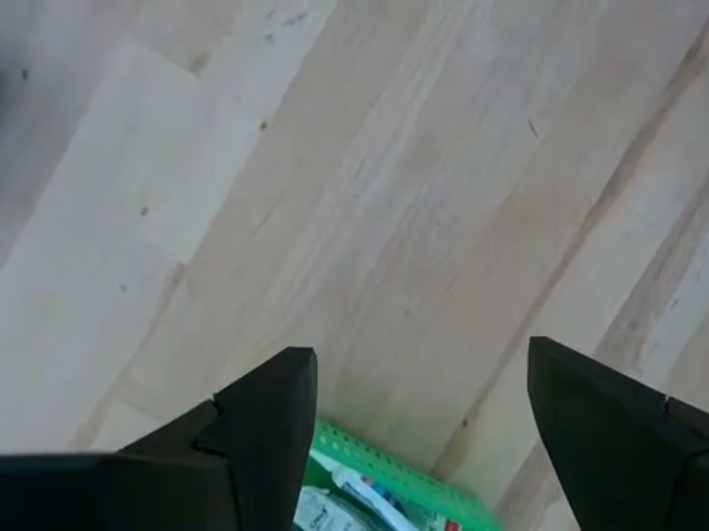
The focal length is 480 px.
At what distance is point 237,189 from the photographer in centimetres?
28.0

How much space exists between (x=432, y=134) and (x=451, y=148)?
0.53 inches

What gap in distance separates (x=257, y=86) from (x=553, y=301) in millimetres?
213

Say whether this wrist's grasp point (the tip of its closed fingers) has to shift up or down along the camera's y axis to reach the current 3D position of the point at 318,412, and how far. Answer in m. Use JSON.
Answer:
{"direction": "down", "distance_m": 0.068}

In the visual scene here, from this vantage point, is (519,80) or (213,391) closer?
(519,80)

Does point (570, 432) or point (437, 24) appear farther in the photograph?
point (437, 24)

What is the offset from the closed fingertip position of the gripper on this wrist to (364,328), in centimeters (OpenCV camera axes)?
(-0.9, 1.7, 17.5)

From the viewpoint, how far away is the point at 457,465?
0.287 meters

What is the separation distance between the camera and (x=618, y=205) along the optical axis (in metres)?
0.273

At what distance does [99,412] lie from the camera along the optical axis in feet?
0.963

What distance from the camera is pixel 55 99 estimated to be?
11.04 inches

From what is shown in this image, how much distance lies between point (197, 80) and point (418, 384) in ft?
0.717

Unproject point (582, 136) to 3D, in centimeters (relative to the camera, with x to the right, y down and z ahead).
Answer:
(13.2, -7.5, 27.1)

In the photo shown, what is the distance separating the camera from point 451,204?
0.906ft

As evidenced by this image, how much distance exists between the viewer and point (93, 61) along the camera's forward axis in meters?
0.278

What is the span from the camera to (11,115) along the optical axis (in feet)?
0.925

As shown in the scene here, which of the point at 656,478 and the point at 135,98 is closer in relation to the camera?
the point at 656,478

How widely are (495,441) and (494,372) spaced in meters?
0.043

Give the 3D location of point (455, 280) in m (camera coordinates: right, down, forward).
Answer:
(0.060, 0.009, 0.279)

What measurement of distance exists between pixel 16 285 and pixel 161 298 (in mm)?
86

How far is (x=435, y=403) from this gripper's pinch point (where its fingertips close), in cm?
19.0

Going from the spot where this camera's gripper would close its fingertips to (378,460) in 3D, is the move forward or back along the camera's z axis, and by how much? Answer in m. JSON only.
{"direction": "forward", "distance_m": 0.157}

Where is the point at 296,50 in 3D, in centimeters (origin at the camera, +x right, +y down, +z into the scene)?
(-3.3, -12.2, 27.3)

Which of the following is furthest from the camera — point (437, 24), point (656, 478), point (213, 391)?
point (213, 391)

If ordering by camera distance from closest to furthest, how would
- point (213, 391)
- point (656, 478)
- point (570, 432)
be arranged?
point (656, 478) → point (570, 432) → point (213, 391)

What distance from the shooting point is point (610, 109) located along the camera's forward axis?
26.9 centimetres

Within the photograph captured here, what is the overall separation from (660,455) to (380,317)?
0.224 metres
